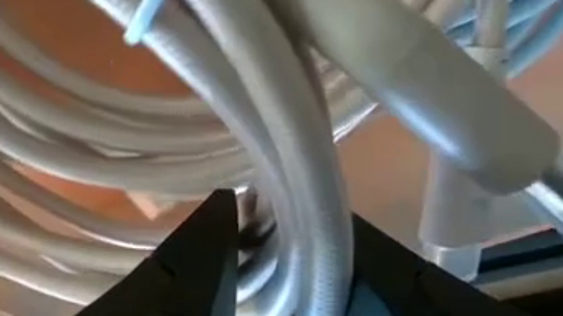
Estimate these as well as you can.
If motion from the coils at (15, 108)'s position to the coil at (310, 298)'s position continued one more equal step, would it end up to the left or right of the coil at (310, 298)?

right

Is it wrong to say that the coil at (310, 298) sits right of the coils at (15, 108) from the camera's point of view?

no

